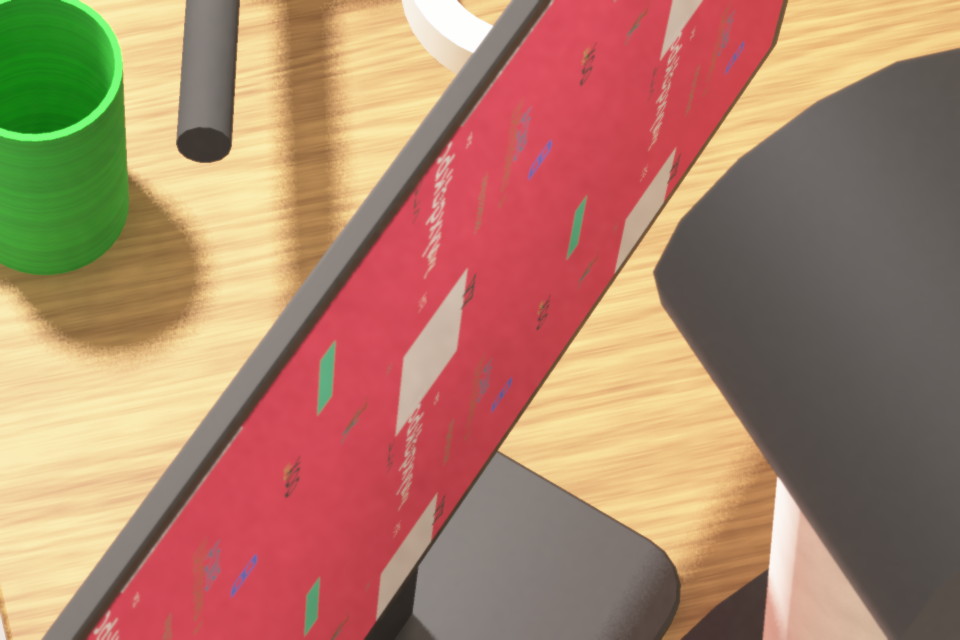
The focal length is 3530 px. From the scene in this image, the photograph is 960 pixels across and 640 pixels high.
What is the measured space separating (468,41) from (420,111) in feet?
0.125

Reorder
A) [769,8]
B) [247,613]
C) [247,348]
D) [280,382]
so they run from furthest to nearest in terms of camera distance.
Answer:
[247,348] → [769,8] → [247,613] → [280,382]

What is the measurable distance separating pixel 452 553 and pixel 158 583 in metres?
0.473

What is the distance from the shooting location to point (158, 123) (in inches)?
60.97

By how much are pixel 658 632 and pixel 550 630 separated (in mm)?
44

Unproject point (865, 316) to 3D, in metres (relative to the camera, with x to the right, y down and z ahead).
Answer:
(0.095, -0.001, 0.867)

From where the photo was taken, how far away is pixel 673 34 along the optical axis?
124.6 cm

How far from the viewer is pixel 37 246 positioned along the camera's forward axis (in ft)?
4.882

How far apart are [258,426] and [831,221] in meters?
0.200

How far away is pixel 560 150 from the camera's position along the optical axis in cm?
117.4

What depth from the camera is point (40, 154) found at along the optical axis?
1.419 meters

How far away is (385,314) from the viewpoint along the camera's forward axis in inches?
42.02

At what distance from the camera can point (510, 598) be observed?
1.446 meters

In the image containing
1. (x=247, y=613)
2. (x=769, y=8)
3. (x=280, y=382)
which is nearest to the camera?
(x=280, y=382)

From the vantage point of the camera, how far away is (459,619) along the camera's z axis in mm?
1440

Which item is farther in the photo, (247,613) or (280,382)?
(247,613)

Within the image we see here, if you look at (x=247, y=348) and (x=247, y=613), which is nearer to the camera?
(x=247, y=613)

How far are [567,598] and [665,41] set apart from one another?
0.980 ft

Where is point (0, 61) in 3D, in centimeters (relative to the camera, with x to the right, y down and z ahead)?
(-20.0, -10.8, 147.5)

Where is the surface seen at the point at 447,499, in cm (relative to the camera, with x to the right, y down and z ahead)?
(-1.2, 6.7, 132.0)

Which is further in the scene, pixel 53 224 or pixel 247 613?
pixel 53 224

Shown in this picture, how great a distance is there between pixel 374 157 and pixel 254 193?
0.183ft

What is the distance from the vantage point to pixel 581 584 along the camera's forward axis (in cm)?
145.1
